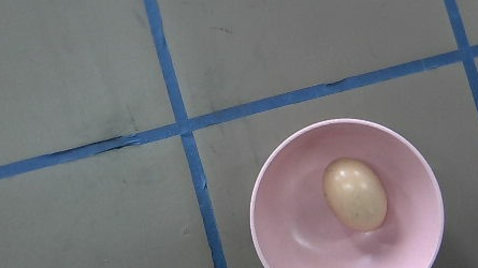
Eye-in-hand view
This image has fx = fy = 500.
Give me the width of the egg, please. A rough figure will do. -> 43 mm
